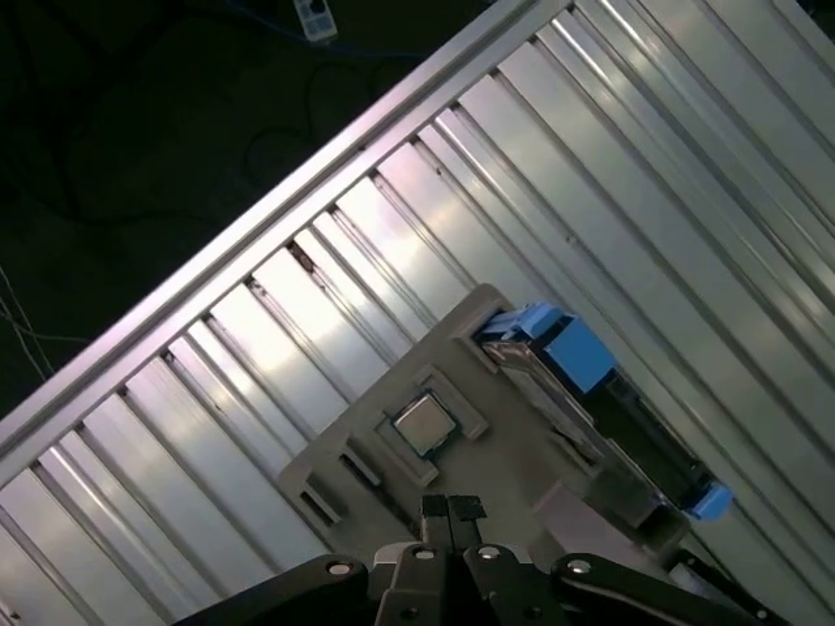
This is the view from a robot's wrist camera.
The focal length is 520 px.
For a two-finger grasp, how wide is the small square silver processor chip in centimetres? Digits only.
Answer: 3.4
